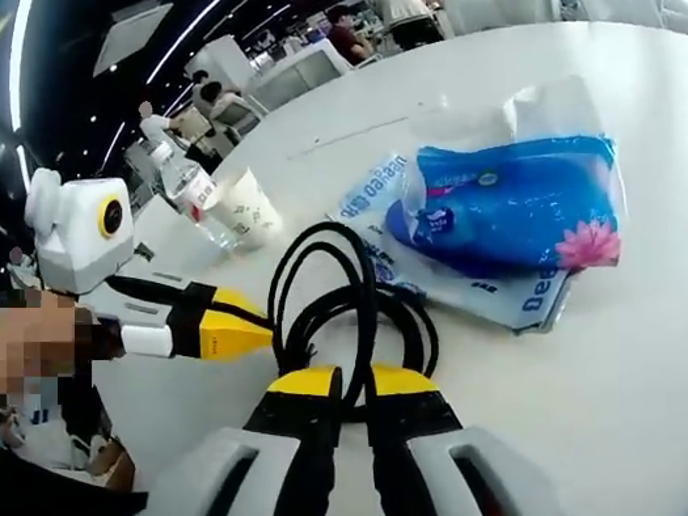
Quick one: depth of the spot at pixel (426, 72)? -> Roughly 50.0 cm from the viewpoint.
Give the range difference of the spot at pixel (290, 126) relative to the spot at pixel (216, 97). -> Around -180.9 cm, I think.
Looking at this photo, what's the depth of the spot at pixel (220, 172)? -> 76.7 cm or so.
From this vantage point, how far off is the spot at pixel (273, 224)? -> Depth: 34.5 cm.
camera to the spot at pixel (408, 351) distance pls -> I'd say 16.4 cm.
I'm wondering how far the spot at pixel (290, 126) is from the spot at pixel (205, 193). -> Looks like 46.0 cm.
